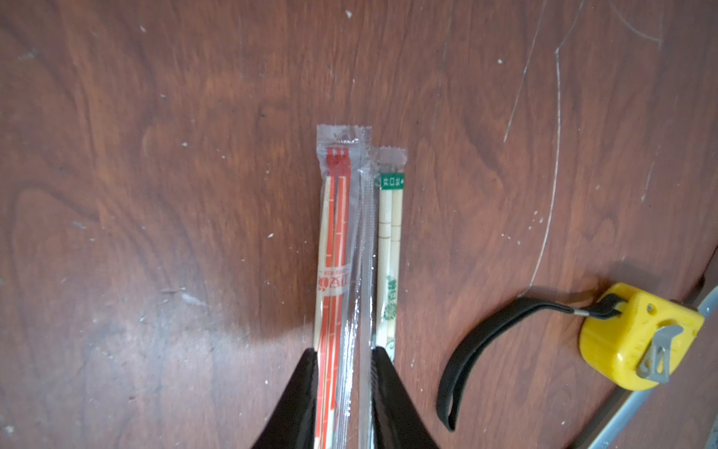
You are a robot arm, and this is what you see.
For the log: distance between the spot at (x=174, y=161) and the yellow tape measure at (x=637, y=334)? Round it.
24 centimetres
For the log: distance between the spot at (x=632, y=189) and the spot at (x=506, y=283)? Round it.
9 centimetres
For the log: distance between the spot at (x=148, y=353) and the spot at (x=425, y=217)? Round it.
12 centimetres
For the log: distance between the spot at (x=554, y=314) and the spot at (x=427, y=421)? Round it.
9 centimetres
Who is nearer to the camera, the yellow tape measure at (x=637, y=334) or the spot at (x=425, y=217)?
the spot at (x=425, y=217)
Which of the two, the spot at (x=148, y=353) or the spot at (x=427, y=421), is further from the camera?
the spot at (x=427, y=421)
